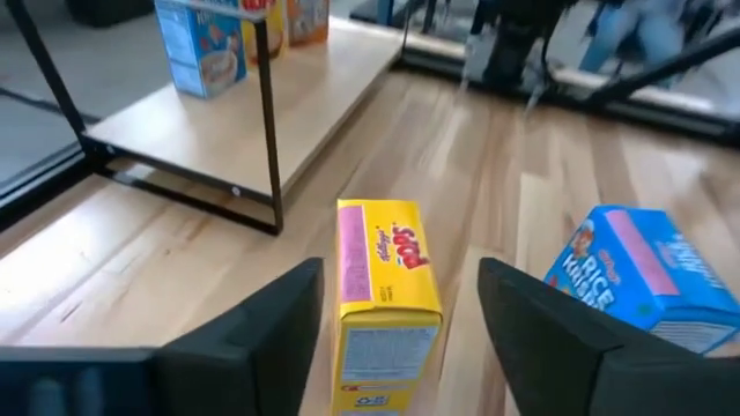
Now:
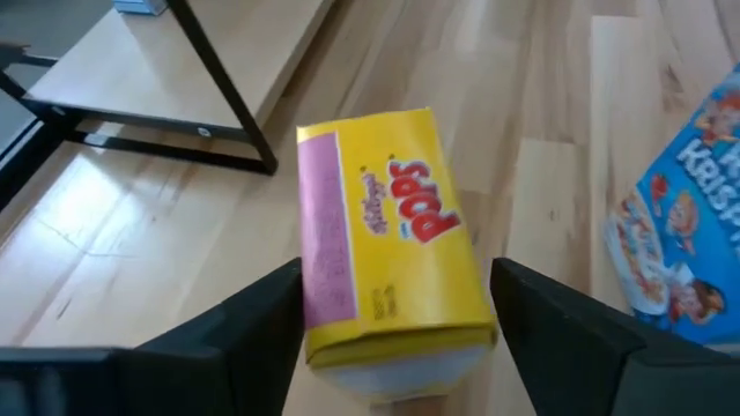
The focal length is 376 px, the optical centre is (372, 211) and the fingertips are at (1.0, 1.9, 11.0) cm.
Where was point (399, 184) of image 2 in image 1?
[397, 238]
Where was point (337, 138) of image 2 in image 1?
[363, 208]
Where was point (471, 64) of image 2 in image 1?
[438, 185]
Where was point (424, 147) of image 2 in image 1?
[412, 221]
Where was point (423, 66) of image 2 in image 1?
[402, 181]
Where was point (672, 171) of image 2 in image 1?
[560, 272]
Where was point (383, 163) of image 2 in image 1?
[389, 226]
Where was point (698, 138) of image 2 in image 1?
[572, 253]
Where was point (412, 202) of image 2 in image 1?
[404, 248]
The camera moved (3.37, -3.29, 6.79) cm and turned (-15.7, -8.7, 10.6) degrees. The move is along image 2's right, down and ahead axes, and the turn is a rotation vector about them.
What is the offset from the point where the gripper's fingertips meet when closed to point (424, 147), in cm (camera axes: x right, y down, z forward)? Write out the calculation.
Match in image 1: (412, 221)
Lens distortion: small
Without the rotation = (412, 221) rotated by (15.7, 8.7, -10.6) degrees = (465, 101)
Parallax in y = 101 - 147 = -46 px
Pixels from centre = 101 - 211 = -110 px
Depth = (focal length * move down - pixels from centre * move ahead) / parallax = (376 * (-3.29) - (-110) * 6.79) / (-46) = (-1237.04 - (-746.9)) / (-46) = -490.14 / (-46) = 10.7 cm
Right of the camera = (x - centre x) * depth / focal length = (424 - 372) * 10.7 / 376 = 1.5 cm
Down from the camera = (y - centre y) * depth / focal length = (147 - 211) * 10.7 / 376 = -1.8 cm
From the fingertips = (right, down, depth) - fingertips = (1.5, -1.8, 10.7) - (1.0, 1.9, 11.0) = (0.5, -3.7, -0.3) cm
Would the fingertips close on that exact spot? no
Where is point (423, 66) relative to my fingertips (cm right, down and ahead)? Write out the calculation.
Match in image 1: (402, 181)
Lens distortion: small
Without the rotation = (402, 181) rotated by (15.7, 8.7, -10.6) degrees = (448, 59)
Parallax in x = 448 - 423 = 25 px
Pixels from centre = 448 - 372 = 76 px
Depth = (focal length * move right - pixels from centre * move ahead) / parallax = (376 * 3.37 - 76 * 6.79) / 25 = (1267.12 - 516.04) / 25 = 751.08 / 25 = 30.0 cm
Right of the camera = (x - centre x) * depth / focal length = (423 - 372) * 30.0 / 376 = 4.1 cm
Down from the camera = (y - centre y) * depth / focal length = (66 - 211) * 30.0 / 376 = -11.6 cm
From the fingertips = (right, down, depth) - fingertips = (4.1, -11.6, 30.0) - (1.0, 1.9, 11.0) = (3.1, -13.5, 19.0) cm
Would the fingertips close on that exact spot? no
